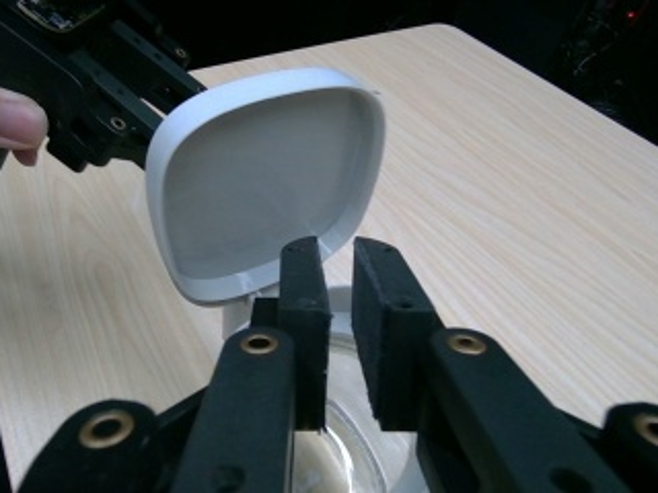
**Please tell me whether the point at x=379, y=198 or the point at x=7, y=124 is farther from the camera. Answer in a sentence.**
Of the point at x=379, y=198 and the point at x=7, y=124, the camera is farther from the point at x=379, y=198.

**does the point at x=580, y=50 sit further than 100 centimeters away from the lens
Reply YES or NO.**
YES

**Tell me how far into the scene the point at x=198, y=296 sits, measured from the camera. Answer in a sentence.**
Relative to the camera, the point at x=198, y=296 sits at a depth of 15.0 centimeters.

